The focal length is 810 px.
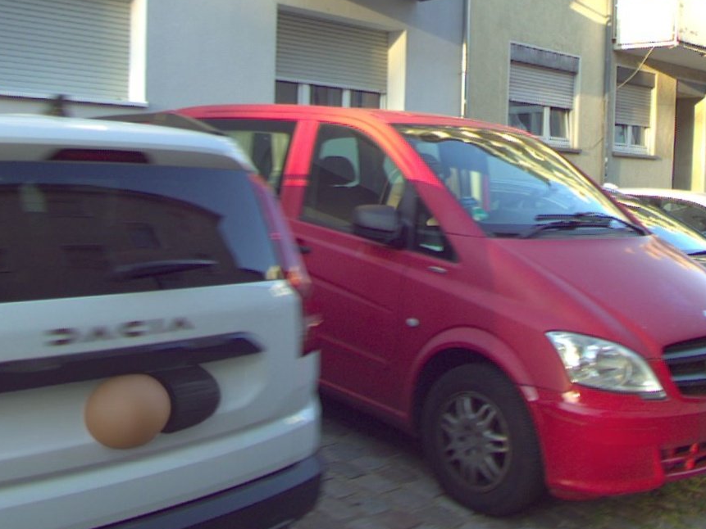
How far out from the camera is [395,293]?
13.6ft

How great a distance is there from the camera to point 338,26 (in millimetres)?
10780

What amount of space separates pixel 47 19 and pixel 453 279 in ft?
20.3

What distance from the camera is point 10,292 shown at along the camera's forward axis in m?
2.92

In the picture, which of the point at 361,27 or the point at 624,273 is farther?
the point at 361,27

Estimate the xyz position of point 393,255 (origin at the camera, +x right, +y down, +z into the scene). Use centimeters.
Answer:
(21, -5, 419)

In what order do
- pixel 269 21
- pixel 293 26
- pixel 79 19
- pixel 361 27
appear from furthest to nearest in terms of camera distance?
pixel 361 27 → pixel 293 26 → pixel 269 21 → pixel 79 19

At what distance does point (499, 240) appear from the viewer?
383 centimetres

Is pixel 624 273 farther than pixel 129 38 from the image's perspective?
No

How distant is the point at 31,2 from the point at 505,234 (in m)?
6.29

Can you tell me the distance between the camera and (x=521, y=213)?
4.09 meters

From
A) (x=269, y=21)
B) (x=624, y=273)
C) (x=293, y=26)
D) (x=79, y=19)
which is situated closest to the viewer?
(x=624, y=273)

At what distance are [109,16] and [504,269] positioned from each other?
6.52m

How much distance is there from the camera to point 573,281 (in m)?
3.64

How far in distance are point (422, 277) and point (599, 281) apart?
836mm

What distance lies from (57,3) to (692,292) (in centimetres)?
699

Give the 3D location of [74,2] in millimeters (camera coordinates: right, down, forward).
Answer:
(-2951, -2663, 8413)

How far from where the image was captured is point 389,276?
4.18 metres

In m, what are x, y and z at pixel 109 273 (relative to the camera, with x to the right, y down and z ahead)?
(-0.79, 0.02, 2.66)

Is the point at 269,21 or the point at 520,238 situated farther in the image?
the point at 269,21

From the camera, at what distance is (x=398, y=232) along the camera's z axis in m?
4.07

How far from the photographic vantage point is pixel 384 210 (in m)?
4.08

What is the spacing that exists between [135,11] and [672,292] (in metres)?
6.90
